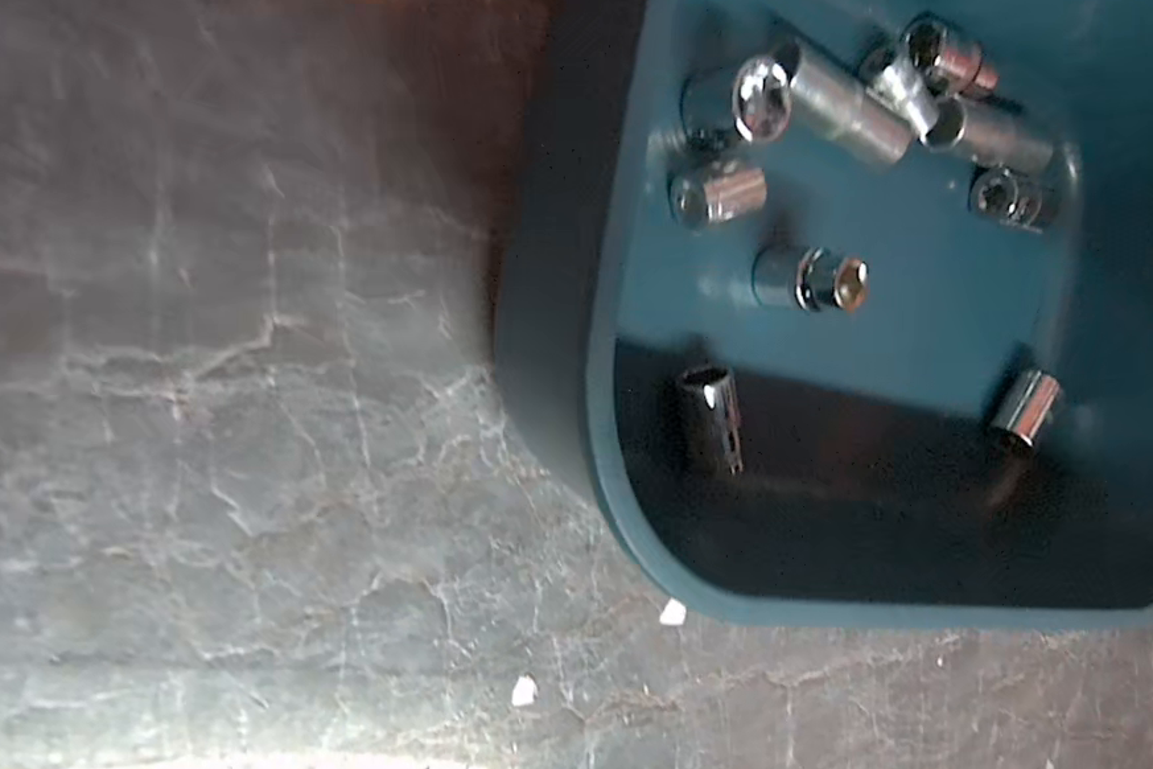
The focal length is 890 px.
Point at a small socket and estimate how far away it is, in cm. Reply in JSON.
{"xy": [804, 279], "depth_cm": 23.3}
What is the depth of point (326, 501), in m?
0.194
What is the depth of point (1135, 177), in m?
0.303
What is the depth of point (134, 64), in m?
0.167
